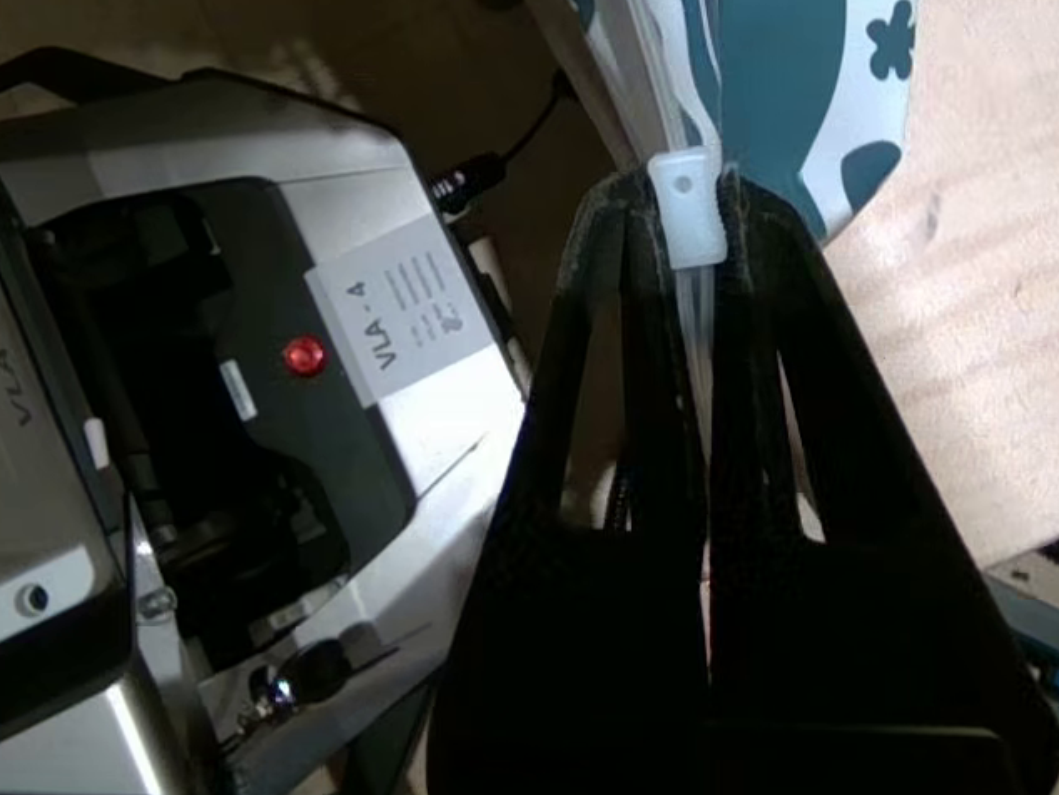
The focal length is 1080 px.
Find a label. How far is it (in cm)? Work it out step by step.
Position in the image: (393, 291)
Opposite edges: (365, 244), (430, 375)
Size in pixels = √((430 - 365)² + (375 - 244)²) = 146 px
Real size ≈ 10.1 cm
Distance = focal length · real size / size in pixels = 1080 · 10.1 / 146 = 74.7 cm
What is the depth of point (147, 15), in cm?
104.1
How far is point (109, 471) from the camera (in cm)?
43.3
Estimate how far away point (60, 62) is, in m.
0.794
